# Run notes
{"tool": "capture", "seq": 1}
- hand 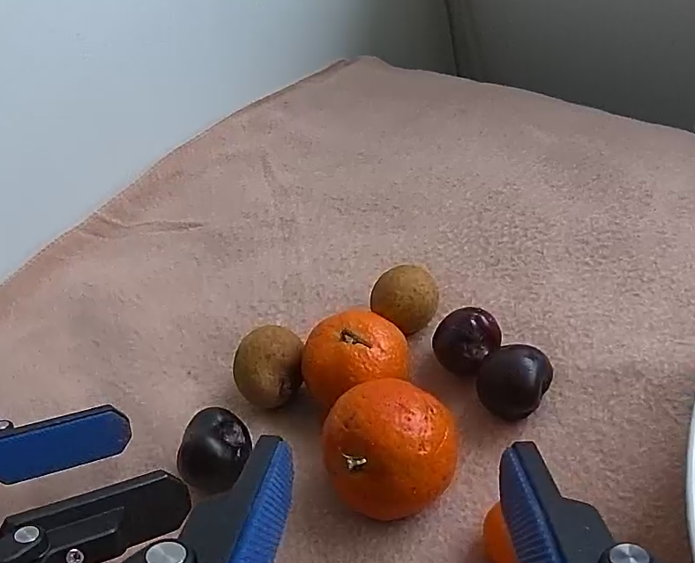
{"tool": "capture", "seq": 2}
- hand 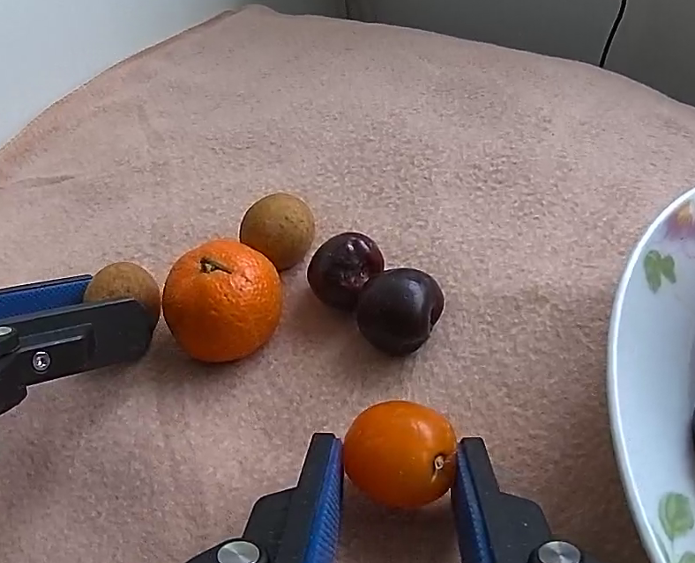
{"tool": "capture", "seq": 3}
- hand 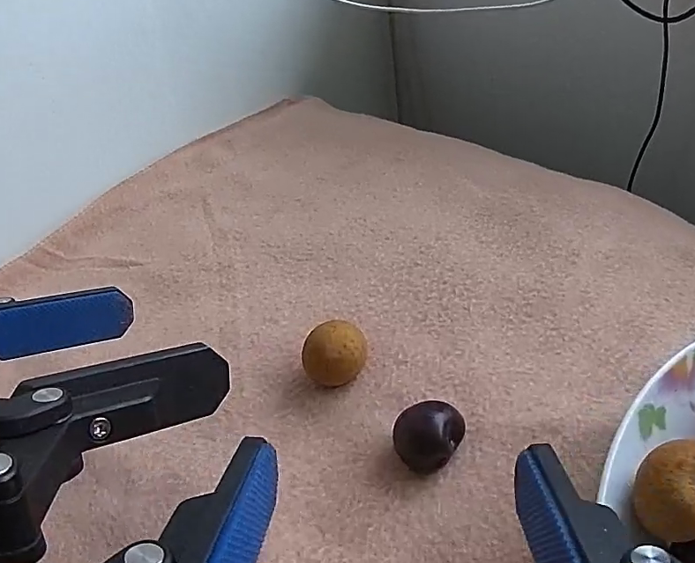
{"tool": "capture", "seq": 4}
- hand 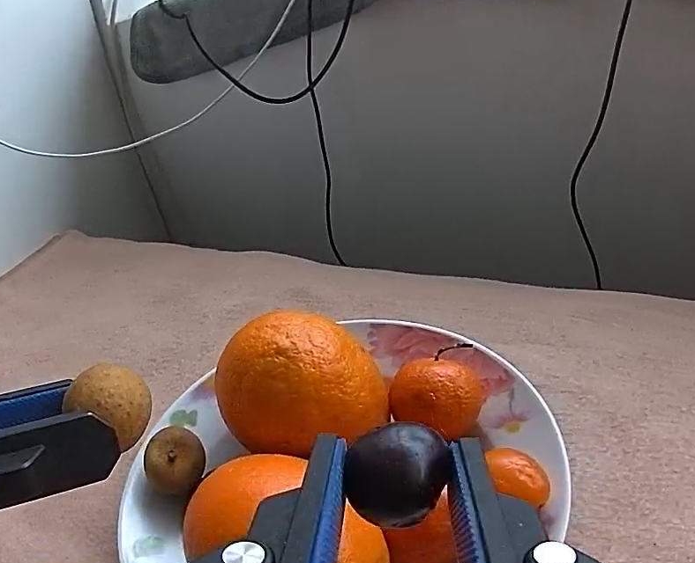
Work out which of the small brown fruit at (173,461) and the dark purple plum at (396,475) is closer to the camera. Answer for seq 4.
The dark purple plum.
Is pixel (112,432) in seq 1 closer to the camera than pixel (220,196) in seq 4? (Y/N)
Y.
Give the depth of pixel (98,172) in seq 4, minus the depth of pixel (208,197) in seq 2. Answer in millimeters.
348 mm.
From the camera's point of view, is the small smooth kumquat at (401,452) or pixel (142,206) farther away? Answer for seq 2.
Pixel (142,206).
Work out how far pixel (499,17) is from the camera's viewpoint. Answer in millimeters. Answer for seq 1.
About 452 mm.
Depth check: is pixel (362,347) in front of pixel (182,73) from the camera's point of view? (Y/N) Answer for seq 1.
Y.
